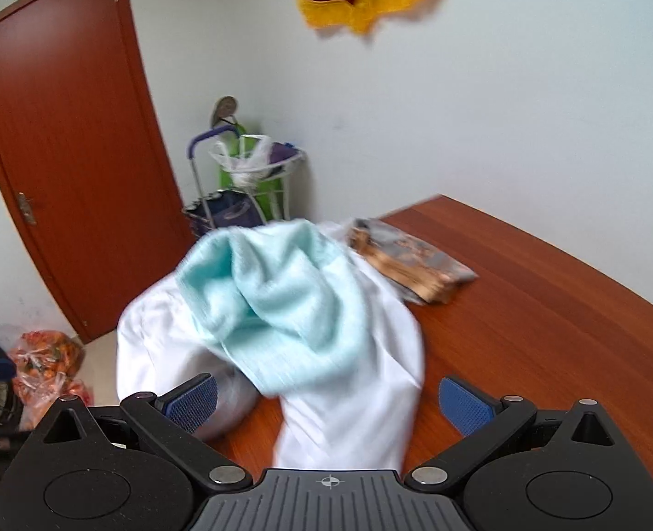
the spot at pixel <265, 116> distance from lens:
59.1 inches
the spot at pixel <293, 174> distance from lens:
58.1 inches
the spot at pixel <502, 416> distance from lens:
3.0 inches
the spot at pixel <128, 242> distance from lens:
63.5 inches
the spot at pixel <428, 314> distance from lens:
17.7 inches
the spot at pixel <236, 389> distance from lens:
13.5 inches
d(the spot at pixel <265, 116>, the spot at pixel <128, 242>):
37.6 inches
